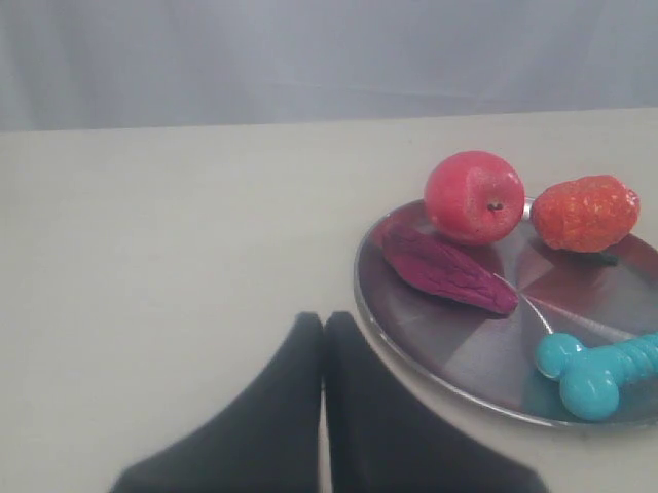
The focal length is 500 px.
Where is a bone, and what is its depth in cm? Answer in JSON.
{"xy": [590, 374], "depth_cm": 28.7}
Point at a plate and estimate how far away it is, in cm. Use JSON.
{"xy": [411, 344], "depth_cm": 33.3}
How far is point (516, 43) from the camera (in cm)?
85.9
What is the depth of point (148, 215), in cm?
47.4
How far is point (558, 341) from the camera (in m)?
0.313
